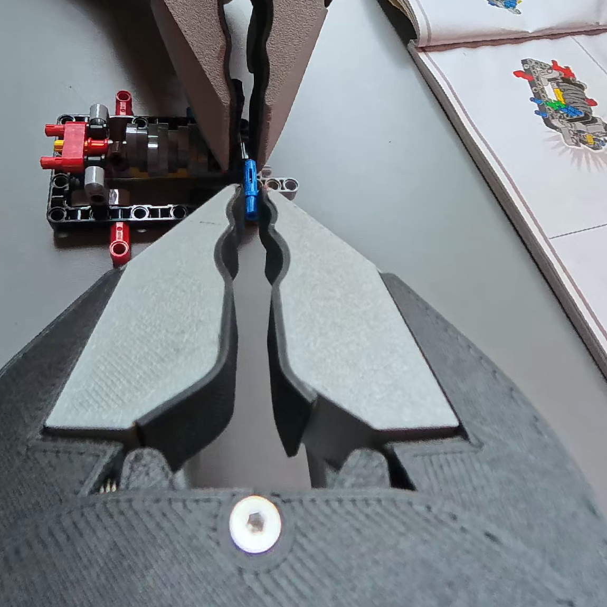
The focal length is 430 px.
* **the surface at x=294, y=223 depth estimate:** 11.2 cm
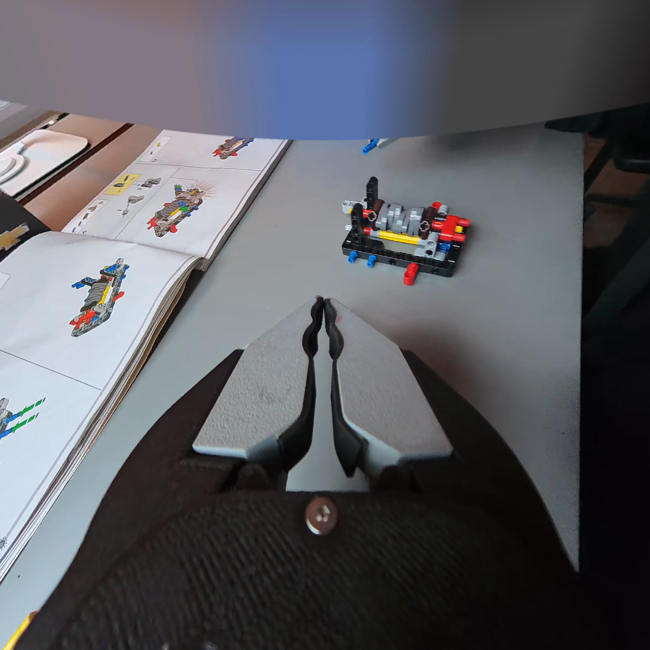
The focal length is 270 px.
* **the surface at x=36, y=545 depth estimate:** 15.0 cm
